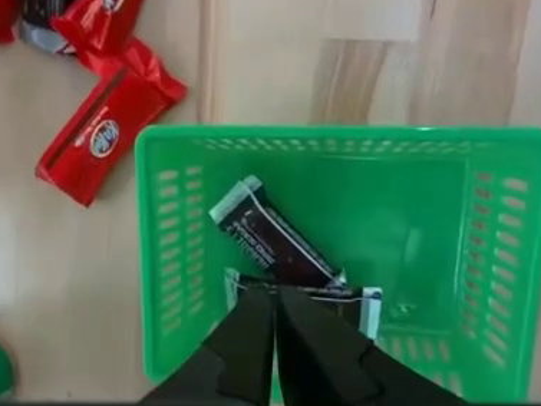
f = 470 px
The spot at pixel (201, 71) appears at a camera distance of 230 mm.
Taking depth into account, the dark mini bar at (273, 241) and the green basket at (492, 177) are 97 mm apart.
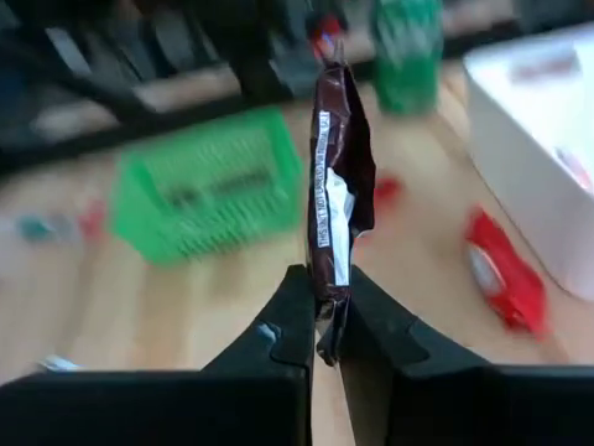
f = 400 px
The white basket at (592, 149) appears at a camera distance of 327 mm.
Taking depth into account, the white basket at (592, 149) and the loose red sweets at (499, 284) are 179 mm apart.
